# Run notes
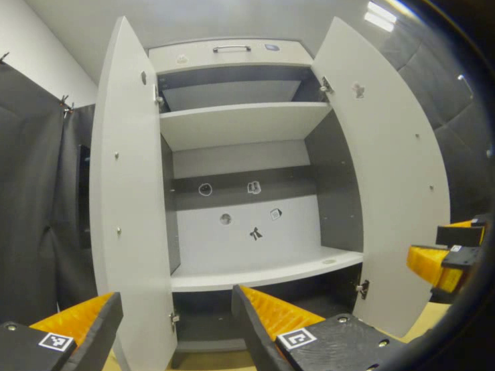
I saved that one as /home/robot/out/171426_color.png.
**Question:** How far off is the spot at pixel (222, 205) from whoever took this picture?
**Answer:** ~76.3 cm

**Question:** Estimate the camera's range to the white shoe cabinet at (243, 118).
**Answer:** ~65.5 cm

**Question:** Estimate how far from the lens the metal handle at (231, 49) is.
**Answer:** ~61.8 cm

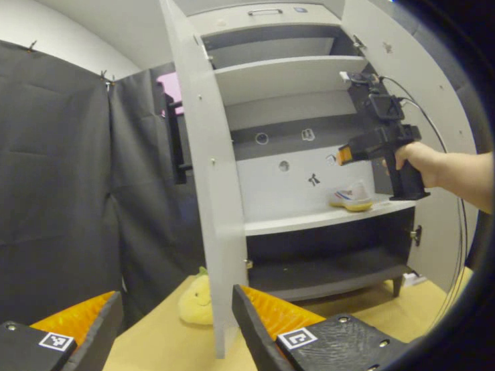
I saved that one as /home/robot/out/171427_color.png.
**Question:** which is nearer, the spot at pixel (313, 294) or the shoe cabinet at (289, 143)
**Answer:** the spot at pixel (313, 294)

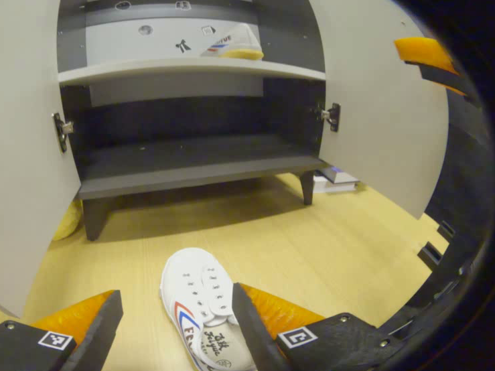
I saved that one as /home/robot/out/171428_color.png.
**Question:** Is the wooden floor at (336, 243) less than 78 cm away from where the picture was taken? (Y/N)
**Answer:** Y

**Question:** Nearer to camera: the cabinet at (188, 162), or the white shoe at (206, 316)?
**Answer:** the white shoe

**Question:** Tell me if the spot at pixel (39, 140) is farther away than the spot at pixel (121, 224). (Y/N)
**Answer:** N

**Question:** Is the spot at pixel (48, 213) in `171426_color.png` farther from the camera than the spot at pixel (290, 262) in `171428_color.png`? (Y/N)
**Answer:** Y

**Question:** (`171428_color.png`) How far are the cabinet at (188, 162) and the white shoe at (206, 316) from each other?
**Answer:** ~28.4 cm

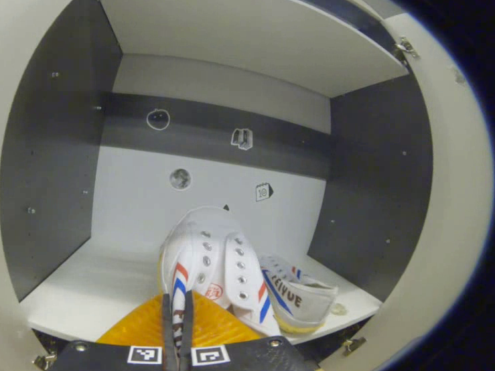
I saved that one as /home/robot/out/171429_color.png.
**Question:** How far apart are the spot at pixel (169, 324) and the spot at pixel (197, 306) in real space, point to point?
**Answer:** ~2.1 cm

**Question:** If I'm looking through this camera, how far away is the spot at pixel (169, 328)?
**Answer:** ~7.6 cm

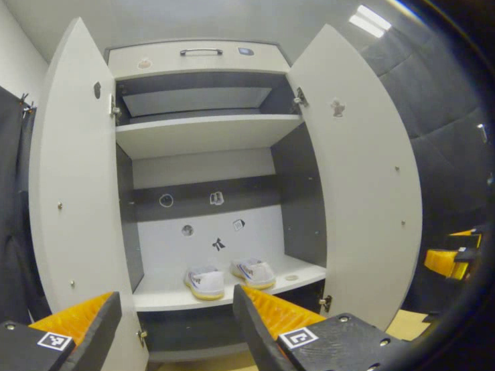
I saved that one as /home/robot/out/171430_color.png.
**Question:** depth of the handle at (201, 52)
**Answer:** ~53.8 cm

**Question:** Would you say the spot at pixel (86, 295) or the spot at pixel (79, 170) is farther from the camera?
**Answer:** the spot at pixel (79, 170)

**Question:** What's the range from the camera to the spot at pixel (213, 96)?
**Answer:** ~71.8 cm

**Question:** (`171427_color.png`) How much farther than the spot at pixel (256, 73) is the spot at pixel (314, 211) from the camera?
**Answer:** ~15.1 cm

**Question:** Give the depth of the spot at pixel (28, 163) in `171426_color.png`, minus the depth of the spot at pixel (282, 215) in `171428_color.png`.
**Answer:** 23.2 cm

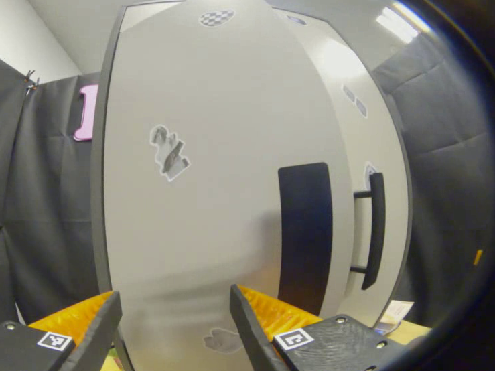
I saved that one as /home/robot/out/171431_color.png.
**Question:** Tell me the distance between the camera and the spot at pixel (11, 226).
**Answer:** ~46.2 cm

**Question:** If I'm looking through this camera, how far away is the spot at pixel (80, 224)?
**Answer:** ~64.7 cm

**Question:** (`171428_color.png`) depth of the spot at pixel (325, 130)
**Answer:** ~41.5 cm

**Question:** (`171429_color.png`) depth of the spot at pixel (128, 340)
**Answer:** ~5.8 cm

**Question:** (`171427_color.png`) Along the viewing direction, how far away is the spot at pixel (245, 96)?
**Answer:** ~77.8 cm

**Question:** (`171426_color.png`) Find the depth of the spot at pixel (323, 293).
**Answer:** ~64.4 cm

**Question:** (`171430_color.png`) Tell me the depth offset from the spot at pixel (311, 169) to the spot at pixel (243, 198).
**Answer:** ~16.8 cm

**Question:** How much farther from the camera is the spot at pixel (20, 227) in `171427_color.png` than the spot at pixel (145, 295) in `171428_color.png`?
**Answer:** 15.7 cm

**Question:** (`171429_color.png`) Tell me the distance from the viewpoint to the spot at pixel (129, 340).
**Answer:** ~5.8 cm

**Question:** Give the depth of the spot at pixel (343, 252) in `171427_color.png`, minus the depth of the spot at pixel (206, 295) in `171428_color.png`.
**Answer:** 48.4 cm

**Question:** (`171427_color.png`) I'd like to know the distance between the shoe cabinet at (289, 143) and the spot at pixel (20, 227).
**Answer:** ~104.2 cm

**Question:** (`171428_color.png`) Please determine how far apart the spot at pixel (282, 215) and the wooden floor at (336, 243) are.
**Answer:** ~13.6 cm

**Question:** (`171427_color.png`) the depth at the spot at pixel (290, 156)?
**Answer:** ~78.7 cm

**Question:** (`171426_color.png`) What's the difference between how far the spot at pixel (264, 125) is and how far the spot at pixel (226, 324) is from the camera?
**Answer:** ~20.3 cm

